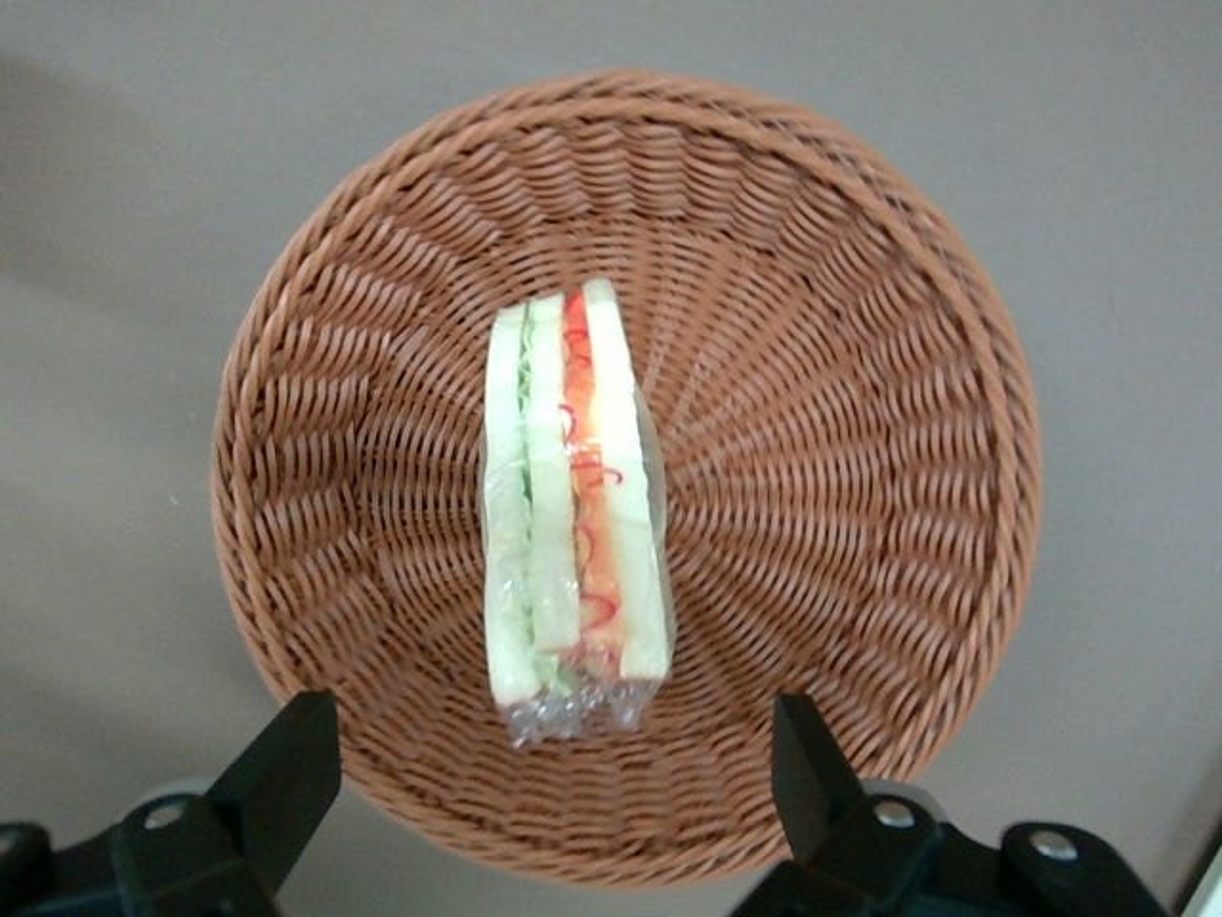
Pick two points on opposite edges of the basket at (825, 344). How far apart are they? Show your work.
Real size ~ 29.0 cm
Opposite edges: (276, 692), (974, 260)
Size in pixels = sqrt((974 - 276)**2 + (692 - 260)**2) = 821 px
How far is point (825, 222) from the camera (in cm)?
25.9
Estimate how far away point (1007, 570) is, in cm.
25.5
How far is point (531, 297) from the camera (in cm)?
28.9
